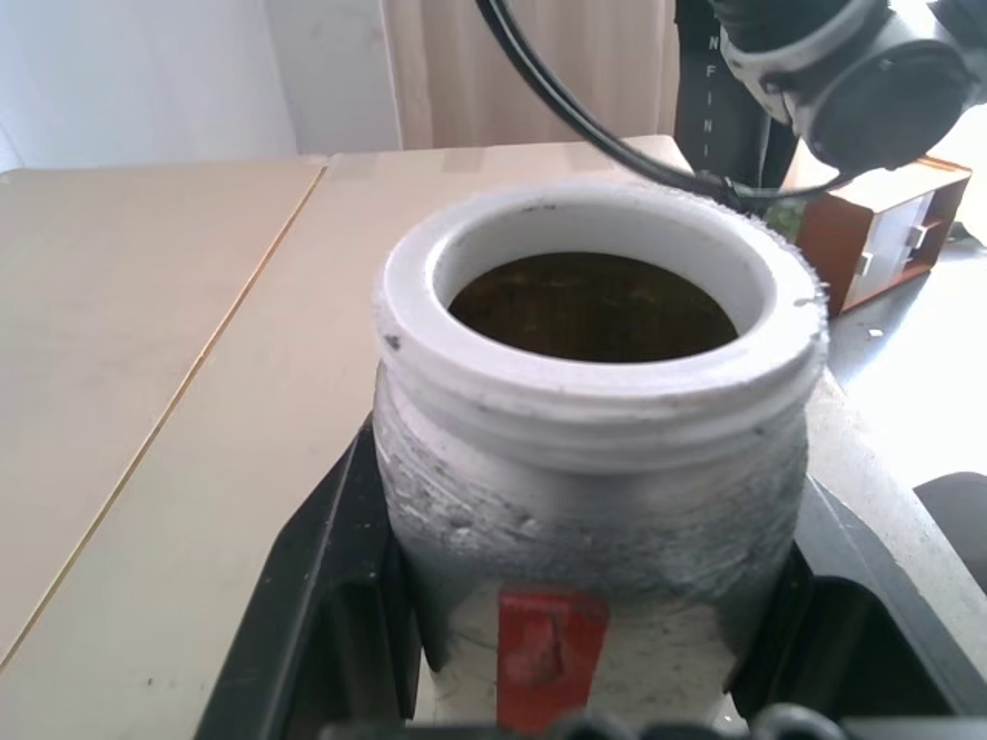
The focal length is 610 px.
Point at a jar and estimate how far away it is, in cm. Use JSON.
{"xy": [605, 347], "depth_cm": 7.7}
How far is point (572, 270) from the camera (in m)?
0.071
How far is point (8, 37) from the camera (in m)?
0.735
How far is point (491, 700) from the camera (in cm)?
7.0
